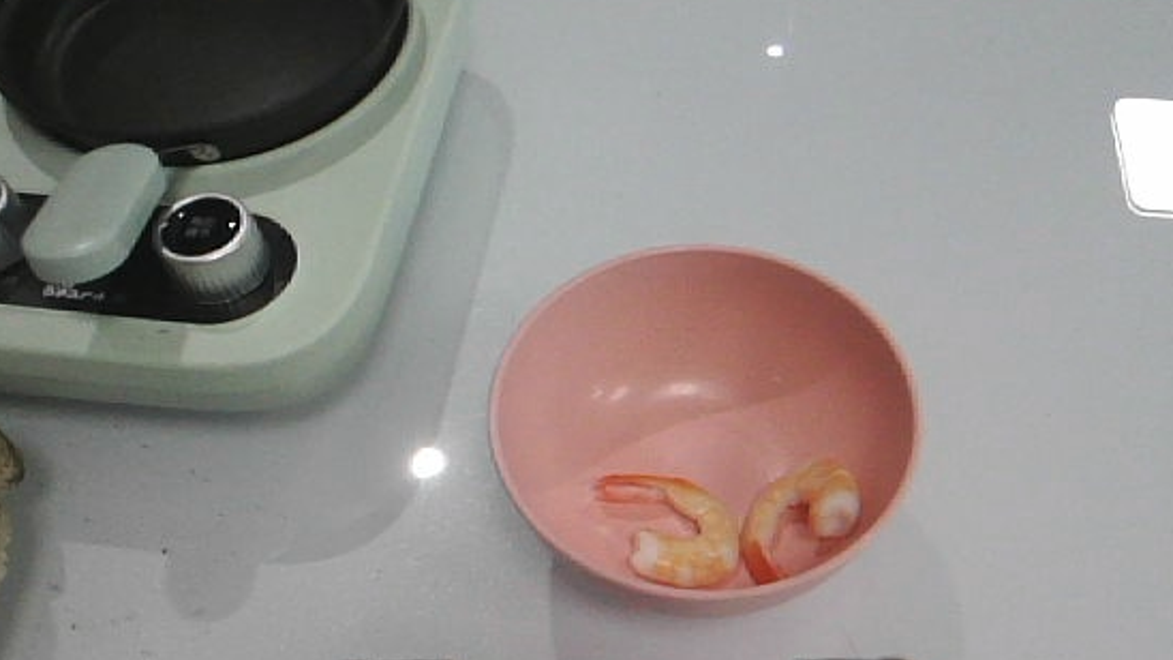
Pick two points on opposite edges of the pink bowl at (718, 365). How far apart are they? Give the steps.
Physical size ≈ 13.1 cm
Edge pixels: (491, 425), (917, 425)
Apparent size = 917 − 491 = 426 px
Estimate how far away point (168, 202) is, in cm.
37.1
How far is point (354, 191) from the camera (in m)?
0.38
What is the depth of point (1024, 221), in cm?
43.9
